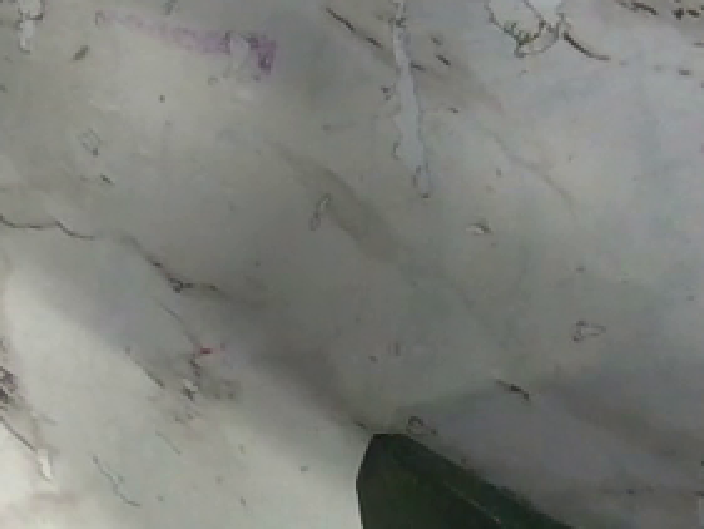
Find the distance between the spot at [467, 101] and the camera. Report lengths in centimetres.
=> 13.0 centimeters
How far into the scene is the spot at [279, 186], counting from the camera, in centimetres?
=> 14.4 centimeters
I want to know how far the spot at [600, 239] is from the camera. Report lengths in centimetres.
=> 13.1 centimeters
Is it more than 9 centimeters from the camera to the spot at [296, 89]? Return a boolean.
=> true
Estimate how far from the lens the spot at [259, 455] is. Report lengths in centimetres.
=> 16.5 centimeters
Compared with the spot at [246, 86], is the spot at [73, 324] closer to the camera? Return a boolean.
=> false
